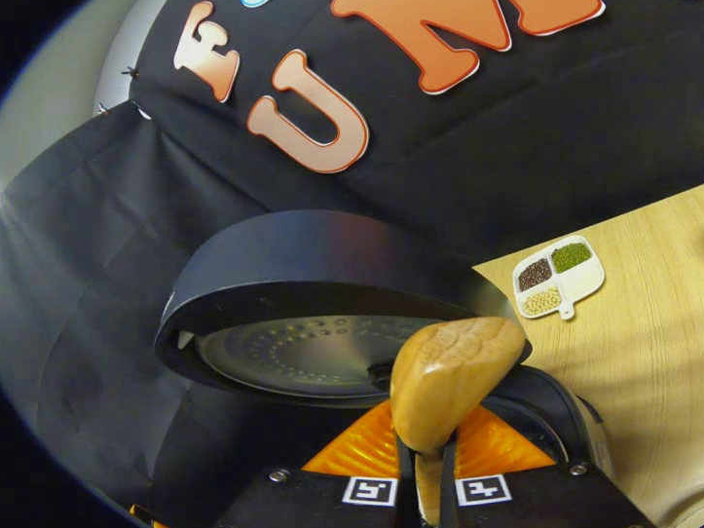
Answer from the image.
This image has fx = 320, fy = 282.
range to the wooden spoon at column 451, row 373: 7.6 cm.
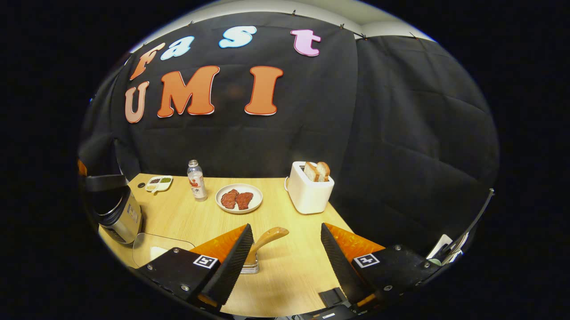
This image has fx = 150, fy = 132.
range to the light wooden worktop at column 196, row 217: 41.9 cm.
